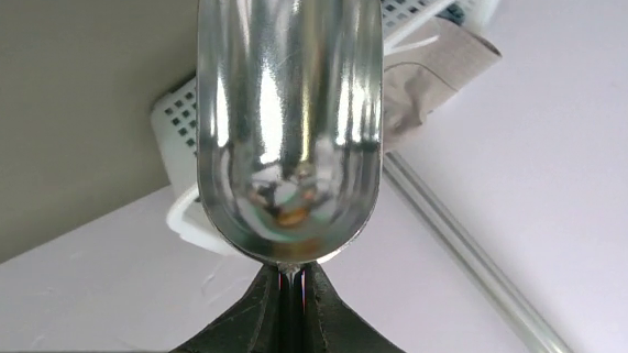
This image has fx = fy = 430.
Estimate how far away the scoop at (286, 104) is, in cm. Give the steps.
True size ≈ 4.8 cm
Opposite edges: (198, 104), (381, 104)
Size in pixels = 381 - 198 = 183 px
Depth = focal length * true size / size in pixels = 430 * 4.8 / 183 = 11.3 cm
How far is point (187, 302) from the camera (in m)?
0.493
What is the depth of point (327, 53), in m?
0.107
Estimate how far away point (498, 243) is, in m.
0.611
